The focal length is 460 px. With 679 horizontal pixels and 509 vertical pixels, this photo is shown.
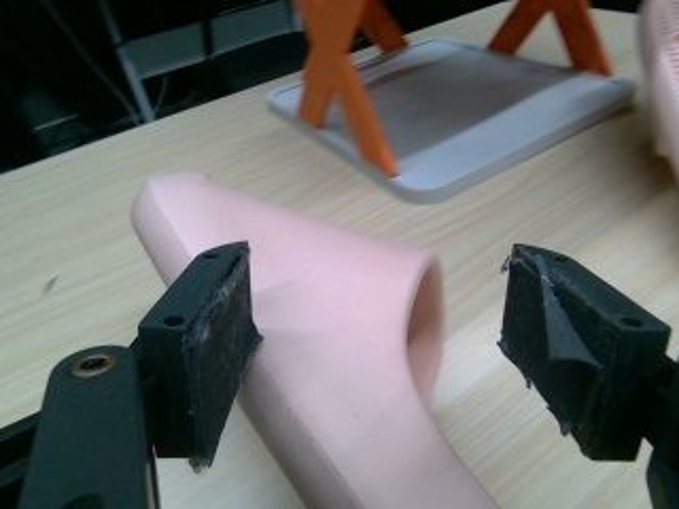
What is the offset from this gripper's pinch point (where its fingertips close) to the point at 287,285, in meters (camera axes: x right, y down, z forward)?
(-0.026, 0.002, 0.029)

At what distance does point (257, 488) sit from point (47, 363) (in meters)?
0.148

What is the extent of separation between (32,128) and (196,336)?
178.2cm

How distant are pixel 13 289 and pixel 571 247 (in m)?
0.357

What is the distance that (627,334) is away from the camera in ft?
0.228

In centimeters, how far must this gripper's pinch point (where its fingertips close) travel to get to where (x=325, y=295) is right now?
2.7

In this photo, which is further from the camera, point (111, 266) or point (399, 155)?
point (399, 155)

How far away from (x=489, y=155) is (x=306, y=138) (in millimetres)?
165

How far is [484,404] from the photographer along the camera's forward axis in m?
0.200

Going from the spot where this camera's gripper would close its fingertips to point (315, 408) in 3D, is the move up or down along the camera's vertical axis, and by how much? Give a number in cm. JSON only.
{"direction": "down", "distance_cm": 2.4}

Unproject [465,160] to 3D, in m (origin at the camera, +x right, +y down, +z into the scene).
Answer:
(0.091, -0.068, 0.332)

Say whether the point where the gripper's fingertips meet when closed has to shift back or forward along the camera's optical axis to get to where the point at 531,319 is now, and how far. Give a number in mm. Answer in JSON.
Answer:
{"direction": "back", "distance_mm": 19}

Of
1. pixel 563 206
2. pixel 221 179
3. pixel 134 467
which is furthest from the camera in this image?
pixel 221 179

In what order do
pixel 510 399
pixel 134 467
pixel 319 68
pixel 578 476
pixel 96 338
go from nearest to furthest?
pixel 134 467 < pixel 578 476 < pixel 510 399 < pixel 96 338 < pixel 319 68

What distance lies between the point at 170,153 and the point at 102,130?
1964 mm

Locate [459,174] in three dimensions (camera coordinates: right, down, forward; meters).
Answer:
(0.083, -0.055, 0.318)

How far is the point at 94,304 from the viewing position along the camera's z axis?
0.937ft

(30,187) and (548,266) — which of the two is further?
(30,187)

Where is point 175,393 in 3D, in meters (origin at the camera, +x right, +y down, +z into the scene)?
(-0.025, 0.021, 0.069)

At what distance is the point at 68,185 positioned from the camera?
414mm

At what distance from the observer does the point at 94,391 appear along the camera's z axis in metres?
0.060

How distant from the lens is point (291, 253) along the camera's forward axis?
161 mm

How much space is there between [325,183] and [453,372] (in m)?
0.190

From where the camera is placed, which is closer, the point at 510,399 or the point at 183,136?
the point at 510,399

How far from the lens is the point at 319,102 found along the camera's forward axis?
0.375 meters

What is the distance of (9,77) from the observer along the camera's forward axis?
1.907 metres

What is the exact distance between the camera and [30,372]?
24.9cm
